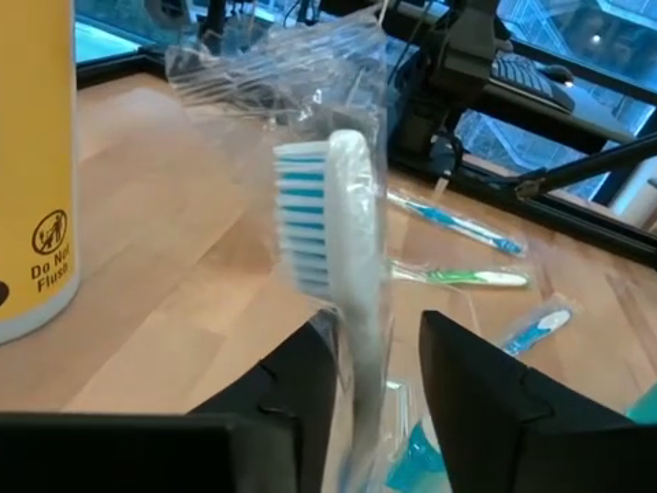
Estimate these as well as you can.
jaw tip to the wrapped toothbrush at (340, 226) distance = 3 centimetres
